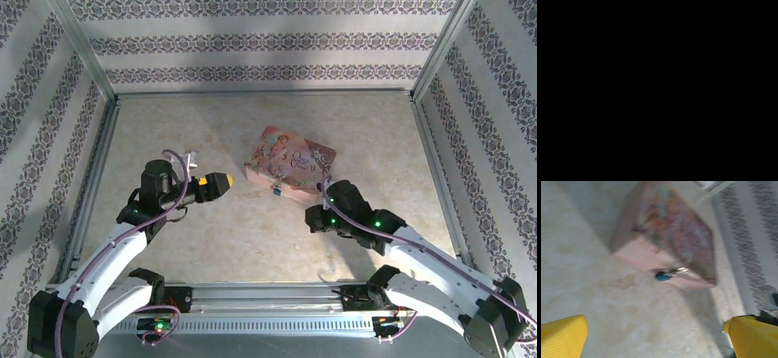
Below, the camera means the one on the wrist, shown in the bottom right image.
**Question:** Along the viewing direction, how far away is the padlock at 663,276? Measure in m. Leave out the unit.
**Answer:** 0.301

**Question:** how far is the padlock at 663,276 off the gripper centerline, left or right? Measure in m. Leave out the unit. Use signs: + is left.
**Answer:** -0.010

